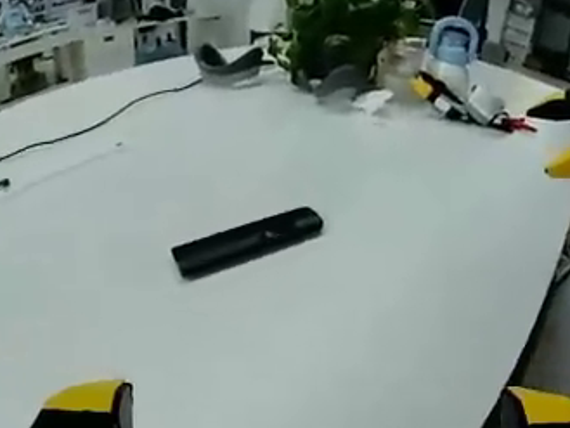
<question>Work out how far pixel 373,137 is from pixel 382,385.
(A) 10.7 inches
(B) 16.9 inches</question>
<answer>B</answer>
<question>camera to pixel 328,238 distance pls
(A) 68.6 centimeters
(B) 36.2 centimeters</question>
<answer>B</answer>
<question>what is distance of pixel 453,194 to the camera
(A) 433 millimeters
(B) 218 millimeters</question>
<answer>A</answer>
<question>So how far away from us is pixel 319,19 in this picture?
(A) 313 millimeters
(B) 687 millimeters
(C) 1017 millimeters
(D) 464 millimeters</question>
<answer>B</answer>
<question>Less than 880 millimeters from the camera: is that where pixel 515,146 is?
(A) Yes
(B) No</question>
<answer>A</answer>
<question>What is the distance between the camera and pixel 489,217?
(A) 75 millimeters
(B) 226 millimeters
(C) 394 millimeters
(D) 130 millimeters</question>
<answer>C</answer>
